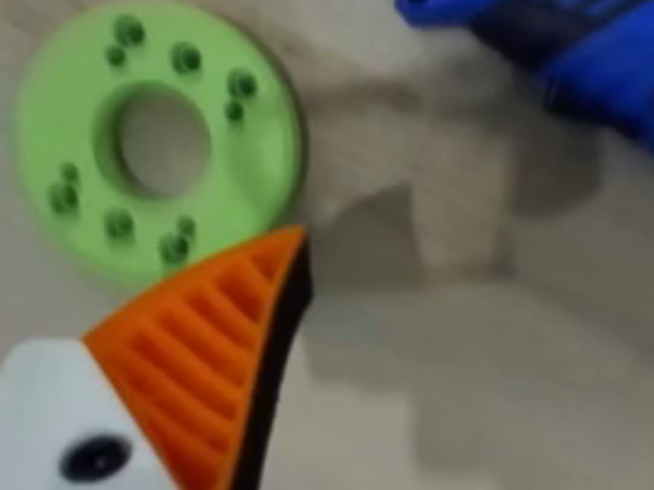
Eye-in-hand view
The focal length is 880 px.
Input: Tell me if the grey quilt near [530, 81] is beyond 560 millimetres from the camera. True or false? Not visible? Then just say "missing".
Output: missing
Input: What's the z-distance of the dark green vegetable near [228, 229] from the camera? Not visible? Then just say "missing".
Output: missing
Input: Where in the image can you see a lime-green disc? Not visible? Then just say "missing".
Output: [160, 131]
